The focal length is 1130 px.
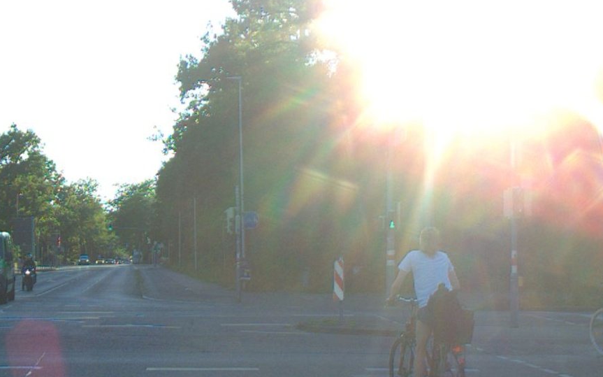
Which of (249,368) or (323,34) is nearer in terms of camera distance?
(249,368)

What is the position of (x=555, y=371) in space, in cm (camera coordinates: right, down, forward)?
(334, 230, 1527)

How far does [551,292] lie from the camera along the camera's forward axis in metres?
34.5

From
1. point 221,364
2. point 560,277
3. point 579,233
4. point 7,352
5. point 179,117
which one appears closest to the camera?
point 221,364

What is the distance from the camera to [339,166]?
45.2 metres

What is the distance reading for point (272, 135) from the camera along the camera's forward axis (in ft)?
168

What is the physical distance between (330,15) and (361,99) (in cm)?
582

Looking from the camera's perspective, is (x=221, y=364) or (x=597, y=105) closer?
(x=221, y=364)

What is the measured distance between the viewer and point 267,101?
4490cm

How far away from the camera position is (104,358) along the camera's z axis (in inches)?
652

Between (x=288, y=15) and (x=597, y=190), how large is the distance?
14165 millimetres

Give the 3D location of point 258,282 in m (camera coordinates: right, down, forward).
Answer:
(-1.77, 3.73, 47.04)

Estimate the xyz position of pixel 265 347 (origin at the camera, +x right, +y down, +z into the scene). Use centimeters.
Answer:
(-59, 252, 1875)

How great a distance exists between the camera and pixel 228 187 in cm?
5396

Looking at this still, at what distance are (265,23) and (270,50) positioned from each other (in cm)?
111

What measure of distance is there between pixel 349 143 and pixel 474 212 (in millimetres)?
7307

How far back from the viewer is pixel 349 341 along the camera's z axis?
1976 centimetres

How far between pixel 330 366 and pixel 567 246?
93.7 feet

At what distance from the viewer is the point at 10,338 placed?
20.2 m

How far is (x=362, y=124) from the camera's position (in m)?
42.1

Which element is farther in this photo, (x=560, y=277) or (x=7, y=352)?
(x=560, y=277)

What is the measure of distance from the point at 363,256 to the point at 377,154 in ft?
14.5

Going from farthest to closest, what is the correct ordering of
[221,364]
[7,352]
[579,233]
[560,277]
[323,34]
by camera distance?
1. [323,34]
2. [579,233]
3. [560,277]
4. [7,352]
5. [221,364]
